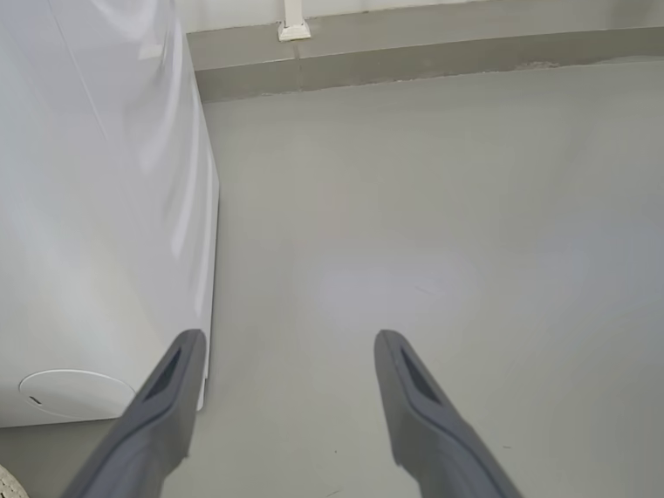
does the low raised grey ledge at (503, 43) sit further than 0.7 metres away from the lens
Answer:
Yes
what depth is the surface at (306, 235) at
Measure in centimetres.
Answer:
Roughly 61.4 centimetres.
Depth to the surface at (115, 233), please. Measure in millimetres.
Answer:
The camera is 239 millimetres from the surface at (115, 233).
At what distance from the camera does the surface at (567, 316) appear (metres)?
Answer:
0.513 metres from the camera.
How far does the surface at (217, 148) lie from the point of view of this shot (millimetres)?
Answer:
It's roughly 782 millimetres from the lens.
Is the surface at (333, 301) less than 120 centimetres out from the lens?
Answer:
Yes
